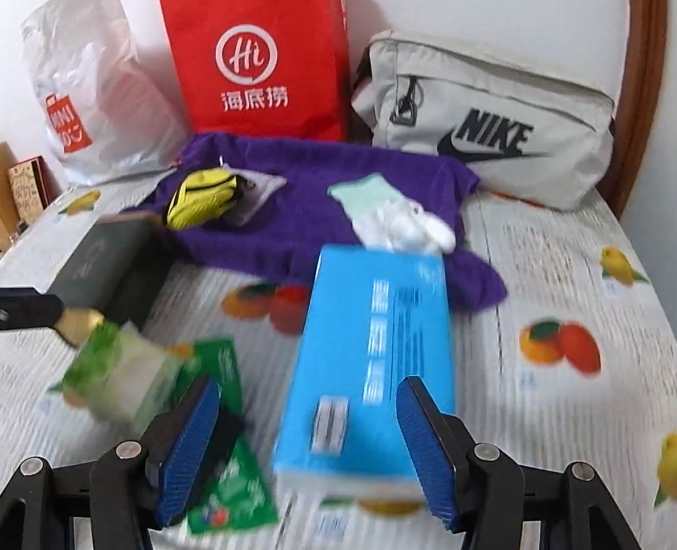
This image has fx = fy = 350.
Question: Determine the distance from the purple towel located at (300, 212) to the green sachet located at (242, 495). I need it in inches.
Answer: roughly 11.0 in

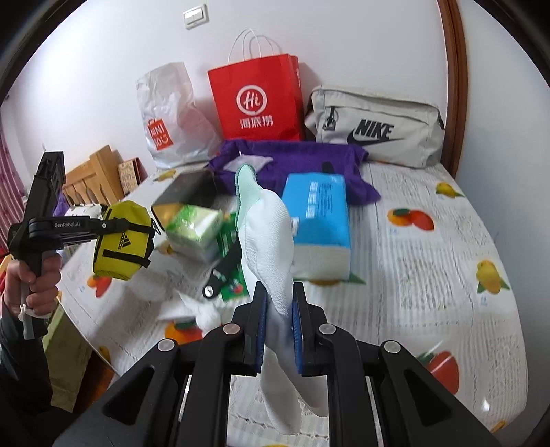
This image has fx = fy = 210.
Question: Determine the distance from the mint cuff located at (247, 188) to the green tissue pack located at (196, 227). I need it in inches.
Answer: roughly 5.9 in

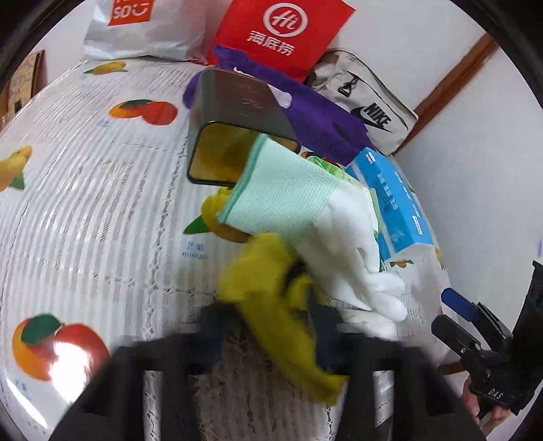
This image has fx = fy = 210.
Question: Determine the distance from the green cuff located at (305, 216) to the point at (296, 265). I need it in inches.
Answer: roughly 1.2 in

